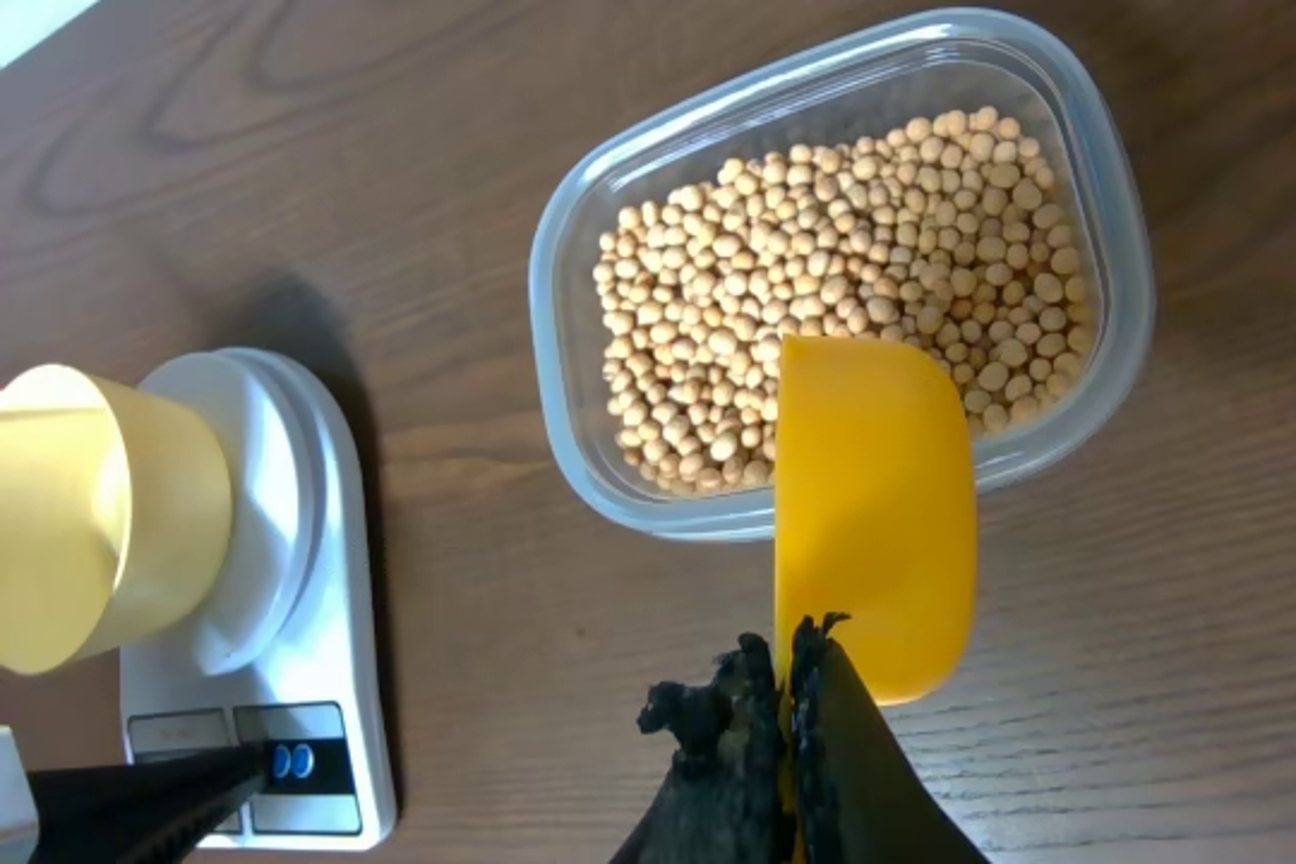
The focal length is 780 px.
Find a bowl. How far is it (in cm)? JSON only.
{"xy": [87, 519], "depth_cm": 34.7}
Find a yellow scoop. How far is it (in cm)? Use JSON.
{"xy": [877, 519], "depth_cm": 10.6}
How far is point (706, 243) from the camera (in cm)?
23.2
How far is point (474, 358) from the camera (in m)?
0.331
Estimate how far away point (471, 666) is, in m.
0.317
